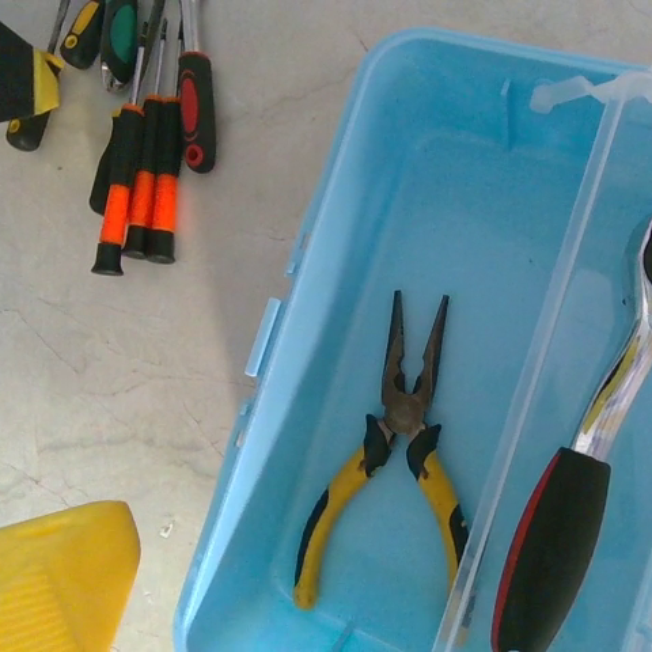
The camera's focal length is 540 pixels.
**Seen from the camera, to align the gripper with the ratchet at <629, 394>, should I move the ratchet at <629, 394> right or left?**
left

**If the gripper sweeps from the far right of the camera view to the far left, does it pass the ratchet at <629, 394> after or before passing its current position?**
before

